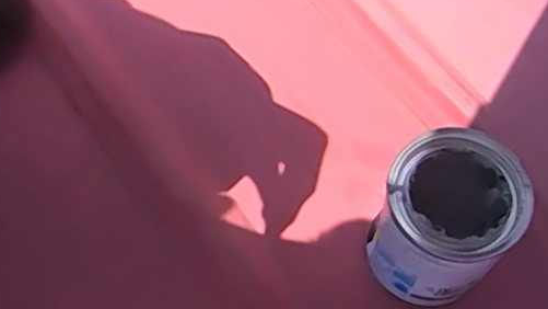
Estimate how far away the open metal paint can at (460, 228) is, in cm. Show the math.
Endpoints: (376, 279), (508, 148)
Real span ≈ 11.9 cm
Span in the image = √((508 - 376)² + (279 - 148)²) = 186 px
Focal length ≈ 670 px
Distance from the camera = focal length · real span / span in the image = 670 · 11.9 / 186 = 42.9 cm
